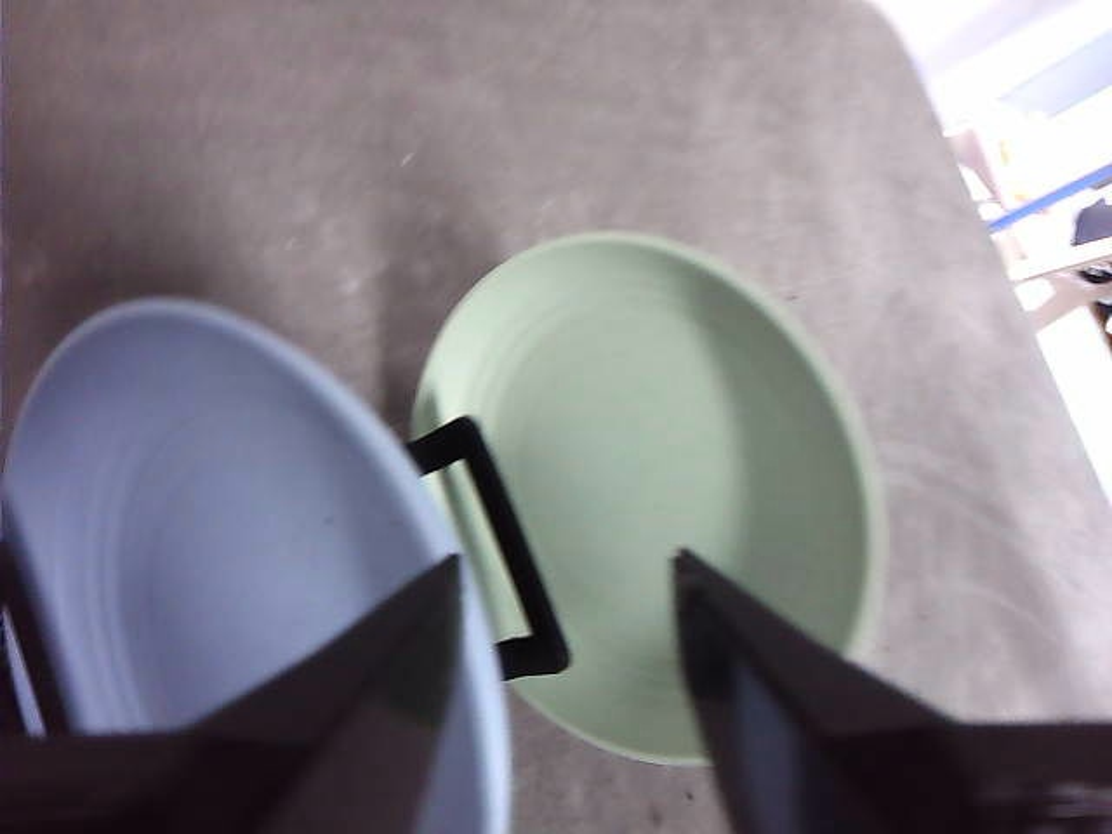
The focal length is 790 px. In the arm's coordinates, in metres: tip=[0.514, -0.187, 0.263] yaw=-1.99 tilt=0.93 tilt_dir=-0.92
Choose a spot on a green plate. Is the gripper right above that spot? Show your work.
Green plate: at (657, 412)
Going straight down, the gripper lands at: (240, 709)
Offset right in the image: about 0.113 m
Offset up in the image: about 0.105 m
Image right, in the arm's axes = (cos(yaw), sin(yaw)) = (cos(-1.99), sin(-1.99)) = (-0.407, -0.913)
Image up, in the arm's axes = (-sin(yaw), cos(yaw)) = (0.913, -0.407)
Move = offset right * image right + offset up * image up = 0.113 * (-0.407, -0.913) + 0.105 * (0.913, -0.407) = (0.050, -0.146) m
Goal = tip + move = (0.514, -0.187) + (0.050, -0.146) = (0.564, -0.333) m
Distance to move = sqrt(0.050^2 + (-0.146)^2) = 0.154 m
Lined up (within 0.02 m)? 0.154 >= 0.02, so no
